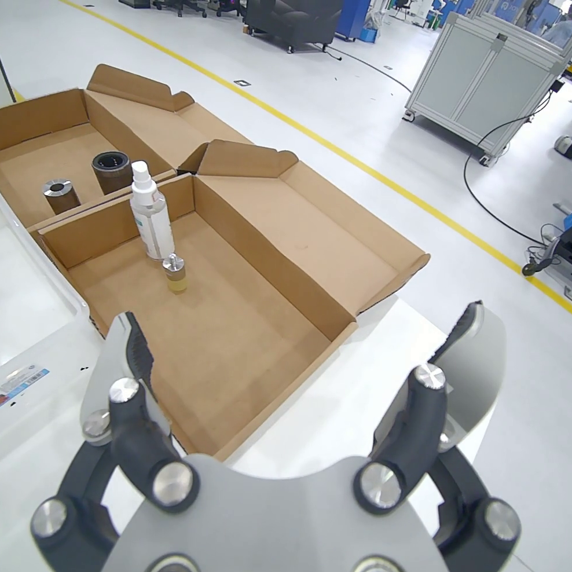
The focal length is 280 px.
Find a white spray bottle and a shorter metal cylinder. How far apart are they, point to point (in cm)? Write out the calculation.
White spray bottle: at (151, 217), depth: about 33.3 cm
Shorter metal cylinder: at (61, 195), depth: about 36.6 cm
Difference in the image plane: about 15.2 cm
Depth difference = 36.6 - 33.3 = 3.3 cm
Straight-line distance = sqrt(difference in the image plane^2 + depth difference^2) = sqrt(15.2^2 + 3.3^2) = 15.6 cm
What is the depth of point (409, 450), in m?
0.068
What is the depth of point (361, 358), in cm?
38.4
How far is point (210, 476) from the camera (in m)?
0.059
